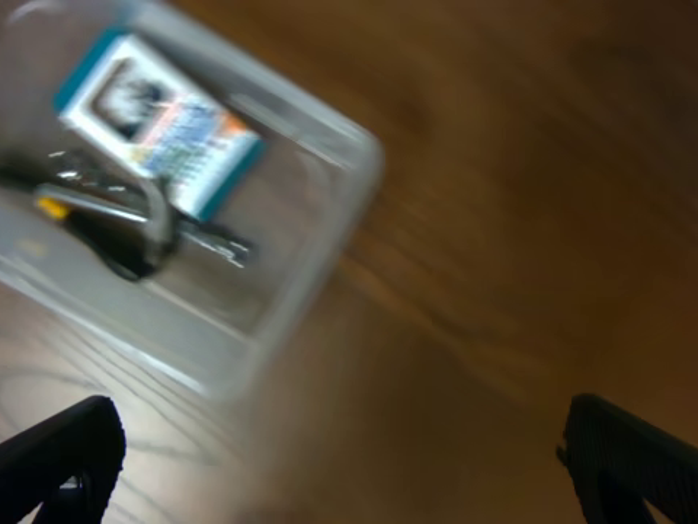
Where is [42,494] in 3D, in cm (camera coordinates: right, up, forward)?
(-4.8, -3.6, 7.1)

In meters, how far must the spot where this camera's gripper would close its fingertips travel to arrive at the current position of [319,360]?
0.305

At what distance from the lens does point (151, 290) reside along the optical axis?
0.383 m

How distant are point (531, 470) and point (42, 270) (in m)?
0.446

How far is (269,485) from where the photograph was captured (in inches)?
15.72

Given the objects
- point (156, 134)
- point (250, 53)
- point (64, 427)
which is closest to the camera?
point (64, 427)

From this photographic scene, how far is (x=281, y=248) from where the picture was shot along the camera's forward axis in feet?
1.271

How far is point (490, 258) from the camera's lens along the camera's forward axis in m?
0.399

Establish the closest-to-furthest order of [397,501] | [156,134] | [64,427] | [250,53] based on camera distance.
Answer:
[64,427] → [156,134] → [250,53] → [397,501]

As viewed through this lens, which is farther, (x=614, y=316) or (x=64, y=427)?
(x=614, y=316)

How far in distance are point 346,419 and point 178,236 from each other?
0.208 metres

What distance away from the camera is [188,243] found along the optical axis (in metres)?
0.382

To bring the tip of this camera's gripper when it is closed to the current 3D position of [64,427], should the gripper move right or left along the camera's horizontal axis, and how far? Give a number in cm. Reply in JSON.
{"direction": "left", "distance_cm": 4.4}

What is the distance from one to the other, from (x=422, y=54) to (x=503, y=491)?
0.376m

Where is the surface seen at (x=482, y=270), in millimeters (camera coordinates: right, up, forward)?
(111, -7, 399)

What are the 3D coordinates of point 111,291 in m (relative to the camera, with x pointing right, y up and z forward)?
(-0.195, -0.025, 0.381)

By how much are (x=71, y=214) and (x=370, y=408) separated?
0.291 meters

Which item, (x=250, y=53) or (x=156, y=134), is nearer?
(x=156, y=134)

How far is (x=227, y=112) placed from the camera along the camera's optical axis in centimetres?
37.6

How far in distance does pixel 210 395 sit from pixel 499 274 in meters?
0.263

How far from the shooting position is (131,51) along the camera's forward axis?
351 millimetres

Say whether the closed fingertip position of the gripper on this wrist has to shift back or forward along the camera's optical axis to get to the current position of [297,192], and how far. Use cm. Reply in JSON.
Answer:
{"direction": "forward", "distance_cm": 29.1}

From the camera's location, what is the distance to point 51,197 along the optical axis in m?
0.371

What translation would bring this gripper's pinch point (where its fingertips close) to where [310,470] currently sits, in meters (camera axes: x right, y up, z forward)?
(-0.030, -0.143, 0.306)

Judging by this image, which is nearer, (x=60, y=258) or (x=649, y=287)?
(x=60, y=258)

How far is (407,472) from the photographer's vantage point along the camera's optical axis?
0.406 metres

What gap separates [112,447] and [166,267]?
1.014ft
